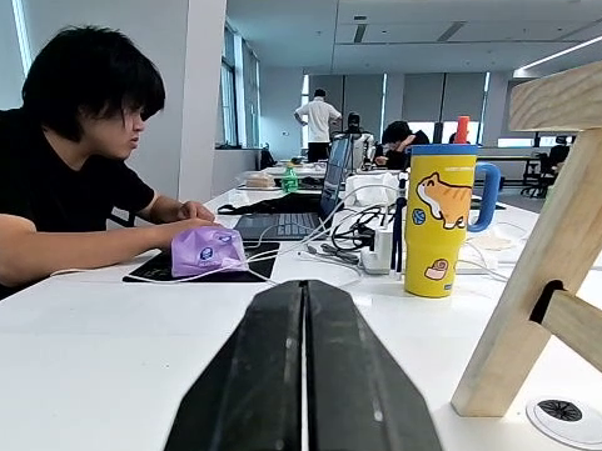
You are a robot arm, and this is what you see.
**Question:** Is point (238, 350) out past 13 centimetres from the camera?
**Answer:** no

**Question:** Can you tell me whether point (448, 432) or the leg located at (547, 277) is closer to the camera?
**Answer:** the leg located at (547, 277)

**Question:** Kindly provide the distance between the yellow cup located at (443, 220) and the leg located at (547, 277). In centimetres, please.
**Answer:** 29.5 centimetres

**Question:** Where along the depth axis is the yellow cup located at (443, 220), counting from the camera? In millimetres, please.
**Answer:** 509 millimetres

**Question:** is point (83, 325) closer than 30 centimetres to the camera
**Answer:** no

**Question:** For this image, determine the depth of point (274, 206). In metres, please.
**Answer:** 1.256 metres

